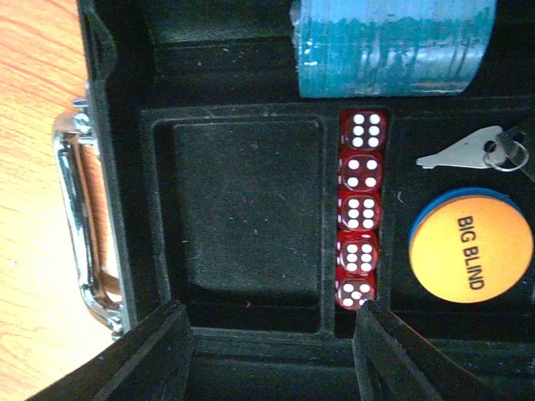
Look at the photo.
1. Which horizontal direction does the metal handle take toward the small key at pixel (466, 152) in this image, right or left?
right
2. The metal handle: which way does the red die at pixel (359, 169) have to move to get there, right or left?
left
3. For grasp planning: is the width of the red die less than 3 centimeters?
yes
